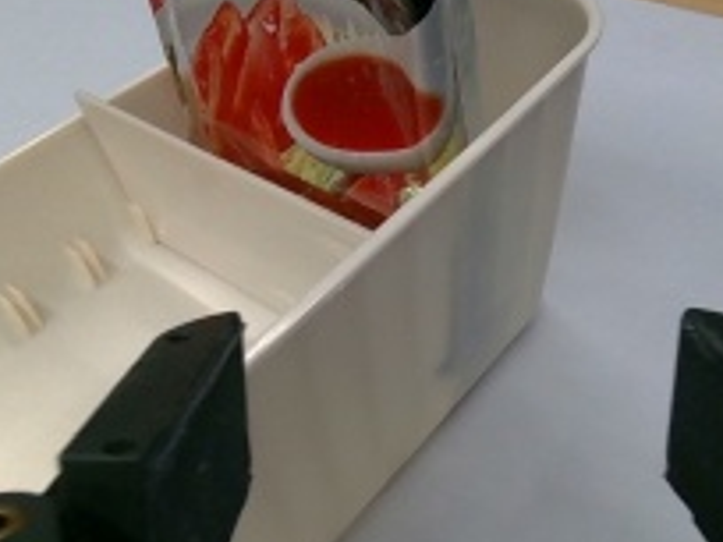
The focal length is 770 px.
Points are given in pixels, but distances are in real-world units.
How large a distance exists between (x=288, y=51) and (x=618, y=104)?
0.570 feet

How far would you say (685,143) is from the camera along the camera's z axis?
279 millimetres

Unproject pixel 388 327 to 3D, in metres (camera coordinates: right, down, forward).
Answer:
(0.005, 0.011, 0.144)

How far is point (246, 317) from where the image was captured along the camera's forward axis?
0.239m

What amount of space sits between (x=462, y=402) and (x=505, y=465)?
2.3 cm

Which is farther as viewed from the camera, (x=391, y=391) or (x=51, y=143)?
(x=51, y=143)

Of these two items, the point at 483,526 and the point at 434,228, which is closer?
the point at 434,228

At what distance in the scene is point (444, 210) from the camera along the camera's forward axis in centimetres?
14.1

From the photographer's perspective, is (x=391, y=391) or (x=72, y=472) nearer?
(x=72, y=472)

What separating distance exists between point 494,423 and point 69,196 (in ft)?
0.477

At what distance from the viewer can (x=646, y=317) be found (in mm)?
225

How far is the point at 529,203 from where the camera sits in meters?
0.177

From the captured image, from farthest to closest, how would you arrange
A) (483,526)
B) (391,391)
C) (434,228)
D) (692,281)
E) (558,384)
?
(692,281) > (558,384) > (483,526) > (391,391) > (434,228)

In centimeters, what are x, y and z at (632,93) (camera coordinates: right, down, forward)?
(10.8, -7.0, 30.4)

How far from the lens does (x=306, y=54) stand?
0.551ft

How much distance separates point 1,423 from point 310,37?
0.140 metres

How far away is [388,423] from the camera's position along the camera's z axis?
16.8cm

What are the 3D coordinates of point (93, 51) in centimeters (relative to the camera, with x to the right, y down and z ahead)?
(-12.7, -10.5, 37.9)

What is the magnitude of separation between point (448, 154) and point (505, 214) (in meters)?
0.026

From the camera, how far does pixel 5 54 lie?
0.386m

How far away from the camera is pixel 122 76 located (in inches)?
14.18

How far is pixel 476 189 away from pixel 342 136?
3.3 centimetres

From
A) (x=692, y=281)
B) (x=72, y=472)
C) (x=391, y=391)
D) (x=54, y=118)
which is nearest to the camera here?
(x=72, y=472)
